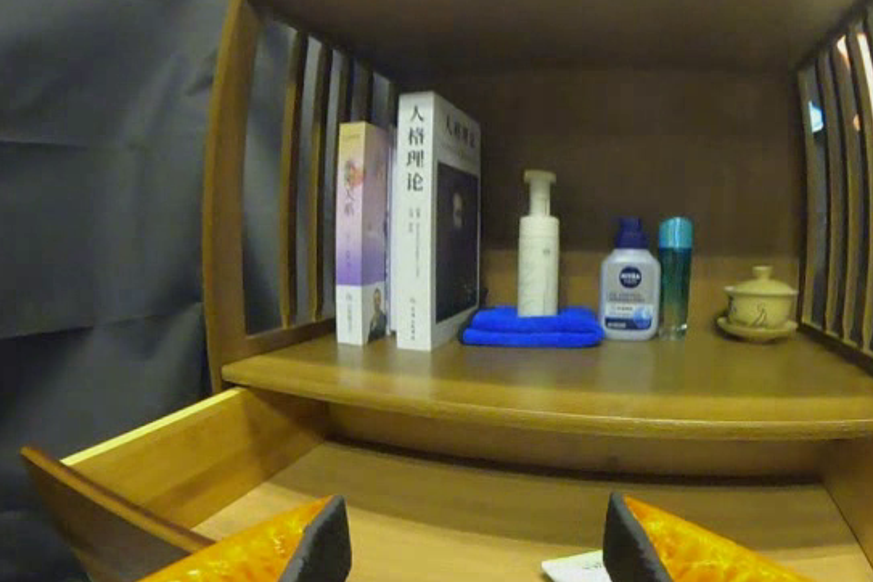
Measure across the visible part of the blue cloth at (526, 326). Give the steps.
Real size: about 12.5 cm
Edge pixels: (468, 326), (598, 326)
Apparent size = 598 - 468 = 130 px
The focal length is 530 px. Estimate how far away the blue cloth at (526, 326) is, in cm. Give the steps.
Distance from the camera = focal length * real size / apparent size = 530 * 12.5 / 130 = 51.0 cm
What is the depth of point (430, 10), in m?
0.443
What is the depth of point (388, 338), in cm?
52.4
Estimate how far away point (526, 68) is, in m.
0.619
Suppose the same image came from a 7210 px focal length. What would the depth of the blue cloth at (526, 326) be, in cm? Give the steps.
Distance from the camera = focal length * real size / apparent size = 7210 * 12.5 / 130 = 693.3 cm
